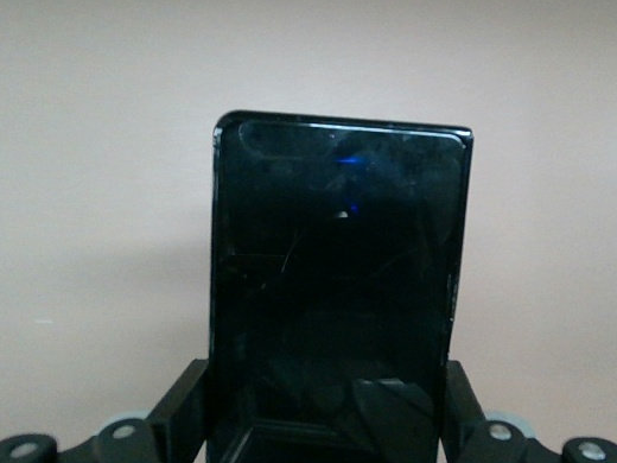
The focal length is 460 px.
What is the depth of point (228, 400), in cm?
13.0
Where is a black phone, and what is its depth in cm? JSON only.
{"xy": [339, 216], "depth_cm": 12.4}
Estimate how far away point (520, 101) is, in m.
0.383
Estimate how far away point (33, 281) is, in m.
0.334
